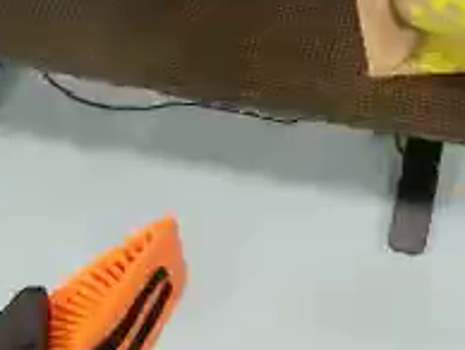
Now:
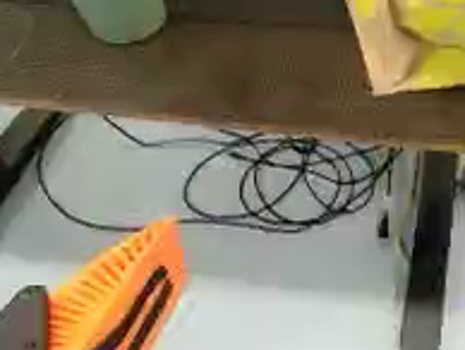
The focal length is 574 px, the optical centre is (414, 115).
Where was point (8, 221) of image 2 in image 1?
[2, 93]
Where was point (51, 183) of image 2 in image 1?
hidden
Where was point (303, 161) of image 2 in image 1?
hidden
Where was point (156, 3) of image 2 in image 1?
out of view
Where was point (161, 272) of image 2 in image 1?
on the gripper
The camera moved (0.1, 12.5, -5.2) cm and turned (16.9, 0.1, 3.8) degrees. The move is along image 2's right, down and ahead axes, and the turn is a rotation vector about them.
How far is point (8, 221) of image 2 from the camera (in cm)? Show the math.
In image 1: (2, 93)
Lens distortion: small
Without the rotation = (2, 93) rotated by (-16.9, -0.1, -3.8) degrees = (-11, 295)
Disparity in y = 295 − 221 = 74 px
Pixels from centre = 295 − 115 = 180 px
Depth = (focal length × move down − pixels from centre × move ahead) ÷ disparity = (574 × 12.5 − 180 × (-5.2)) ÷ 74 = (7175 − (-936)) ÷ 74 = 8111 ÷ 74 = 109.6 cm
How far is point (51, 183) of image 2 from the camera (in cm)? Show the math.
In image 1: hidden, so can't triangulate
Depth by eye ≈ 116.6 cm
